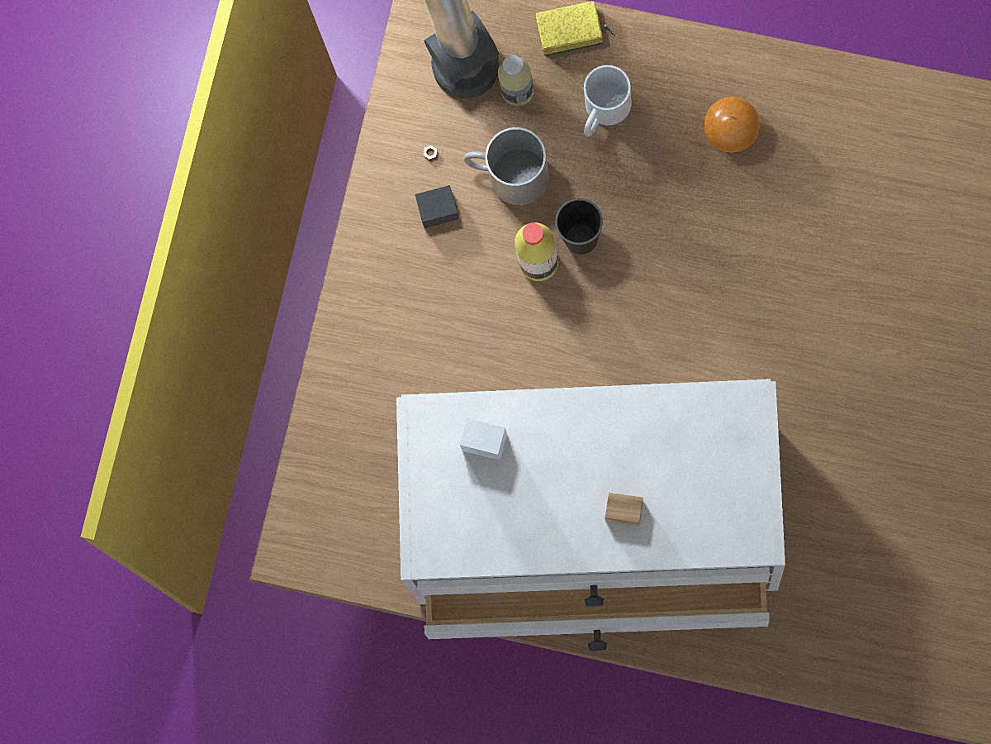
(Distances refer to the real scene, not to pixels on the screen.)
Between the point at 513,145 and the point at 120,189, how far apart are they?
3.595 ft

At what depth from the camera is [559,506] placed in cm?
387.7

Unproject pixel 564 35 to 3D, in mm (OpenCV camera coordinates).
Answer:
(106, -515, 4280)

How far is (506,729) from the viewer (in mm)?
4849

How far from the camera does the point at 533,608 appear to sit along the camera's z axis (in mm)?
4033

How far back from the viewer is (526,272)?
13.805ft

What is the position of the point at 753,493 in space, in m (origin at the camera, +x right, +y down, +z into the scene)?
(0.357, 0.168, 3.863)

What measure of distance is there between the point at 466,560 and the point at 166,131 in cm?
152.6

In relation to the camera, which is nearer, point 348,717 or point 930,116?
point 930,116

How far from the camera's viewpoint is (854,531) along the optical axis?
4.135m

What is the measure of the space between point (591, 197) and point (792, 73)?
0.363 m

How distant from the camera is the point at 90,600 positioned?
494.1cm

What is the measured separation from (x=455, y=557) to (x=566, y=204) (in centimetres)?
60.1

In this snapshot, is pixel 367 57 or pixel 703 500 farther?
pixel 367 57

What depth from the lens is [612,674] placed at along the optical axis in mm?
4857

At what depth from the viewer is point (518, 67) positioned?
4.176m

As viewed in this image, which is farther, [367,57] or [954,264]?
[367,57]
